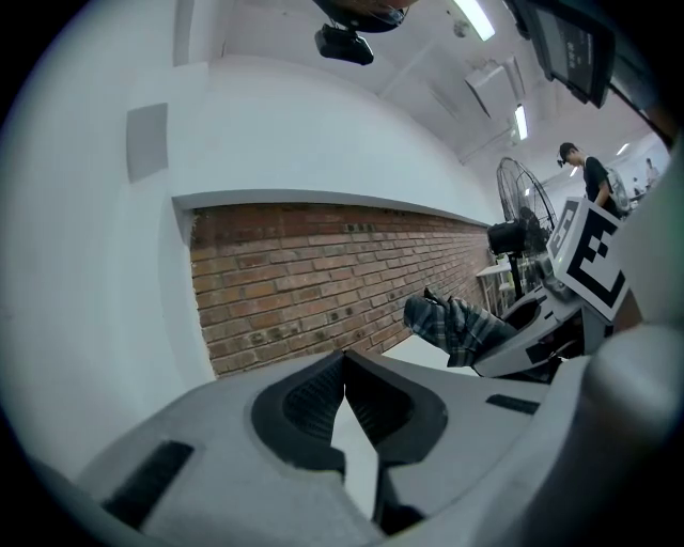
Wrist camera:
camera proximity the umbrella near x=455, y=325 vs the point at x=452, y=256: umbrella near x=455, y=325
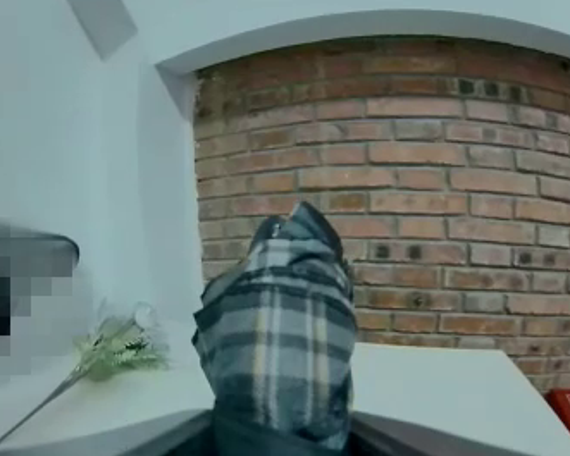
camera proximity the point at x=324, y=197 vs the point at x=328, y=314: point at x=328, y=314
